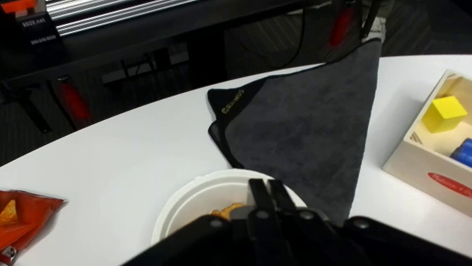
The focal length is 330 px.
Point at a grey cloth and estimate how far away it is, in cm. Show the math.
Position in the image: (288, 131)
Endpoints: (210, 103), (366, 133)
Size in pixels = √((366 - 210)² + (133 - 103)²) = 159 px
Physical size ≈ 20.5 cm
Distance from the camera = focal length × physical size / size in pixels = 330 × 20.5 / 159 = 42.5 cm
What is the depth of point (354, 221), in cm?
12.2
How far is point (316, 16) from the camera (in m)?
1.74
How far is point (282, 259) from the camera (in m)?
0.09
